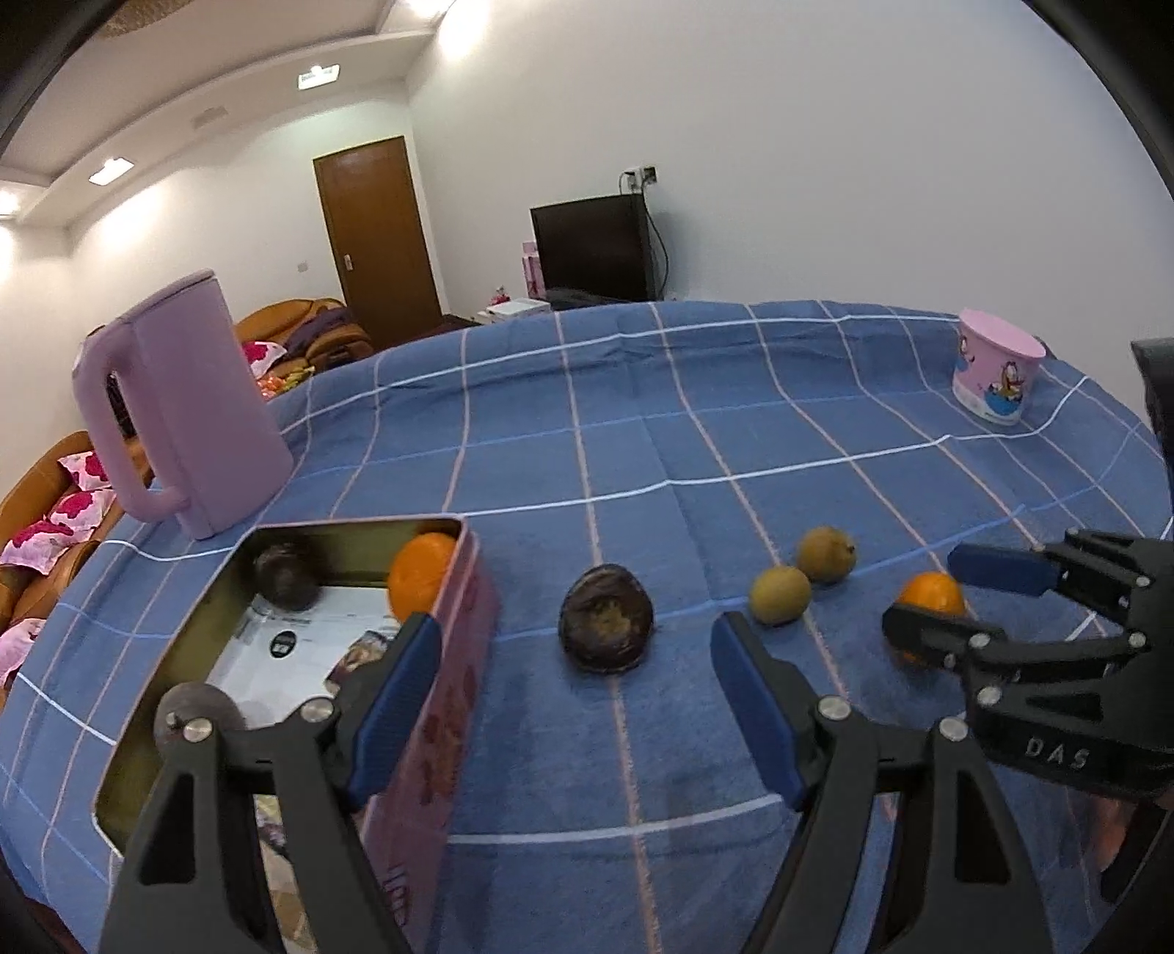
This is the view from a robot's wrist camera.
[request] After a horizontal flip of the image, would the pink kettle sit on the right side of the dark round fruit at (605,617)?
1: yes
2: no
[reply] 1
[request] When the dark round fruit at (605,617) is spotted before the pink kettle during a straight side-to-side glance across the photo, toward which side, right or left, is the glance moving?
1: right
2: left
[reply] 2
